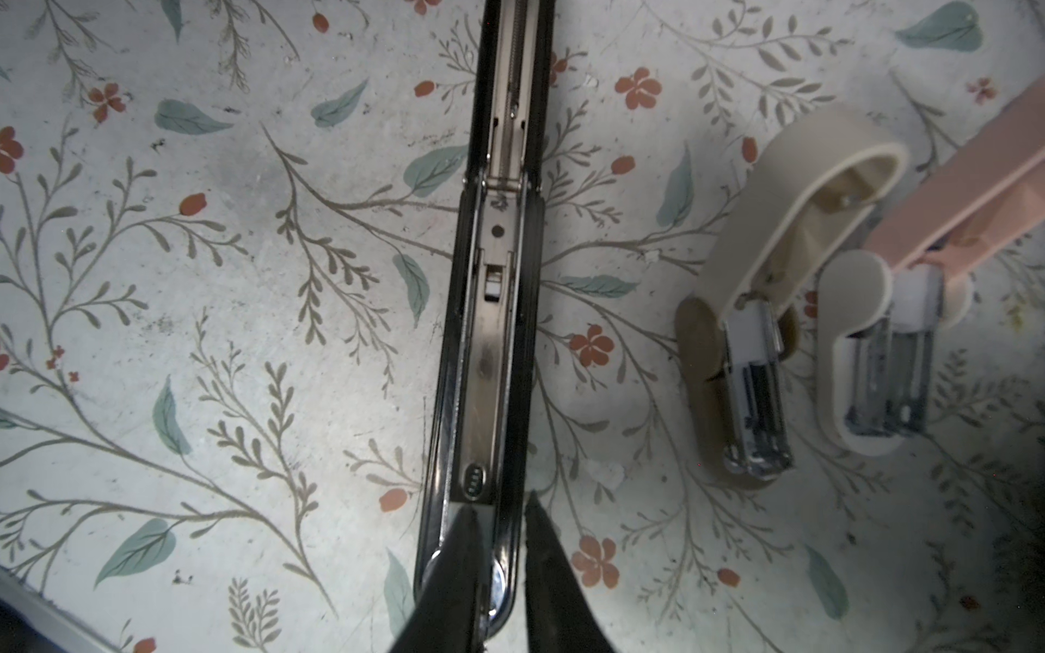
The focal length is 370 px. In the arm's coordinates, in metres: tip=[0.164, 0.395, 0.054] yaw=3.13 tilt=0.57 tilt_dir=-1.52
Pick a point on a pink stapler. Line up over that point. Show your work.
Pink stapler: pixel (894, 289)
Where the gripper would land: (501, 495)
Gap right in the image ≈ 0.127 m
Gap up in the image ≈ 0.061 m
Image right, in the arm's axes = (cos(yaw), sin(yaw)) = (cos(3.13), sin(3.13)) = (-1.000, 0.012)
Image up, in the arm's axes = (-sin(yaw), cos(yaw)) = (-0.012, -1.000)
Move = gap right × image right + gap up × image up = 0.127 × (-1.000, 0.012) + 0.061 × (-0.012, -1.000) = (-0.128, -0.059) m
New position = tip + move = (0.164, 0.395) + (-0.128, -0.059) = (0.036, 0.336) m
Length of the move = √((-0.128)² + (-0.059)²) = 0.141 m
Already lined up (within 0.02 m)? 0.141 ≥ 0.02, so no
